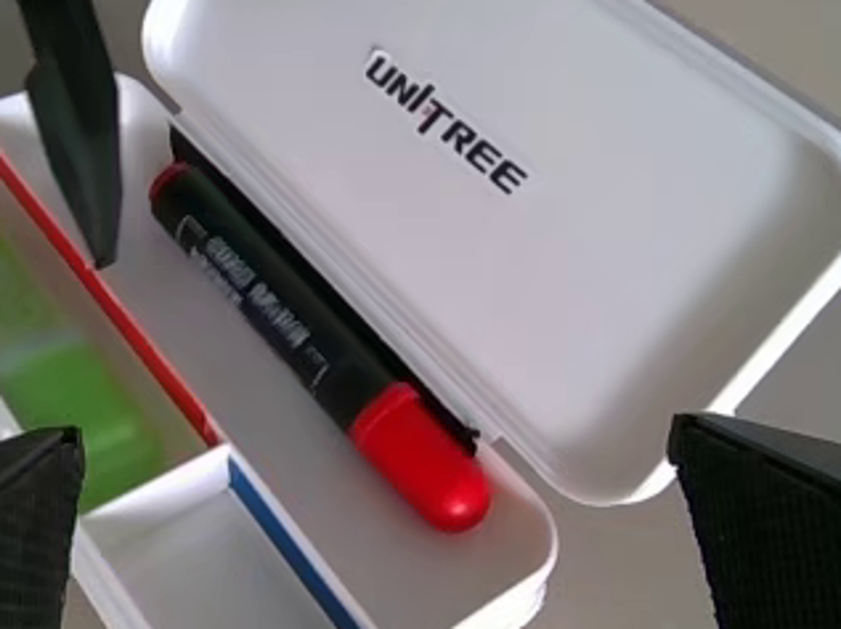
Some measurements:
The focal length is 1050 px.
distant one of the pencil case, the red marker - the red marker
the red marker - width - 0.8 inches
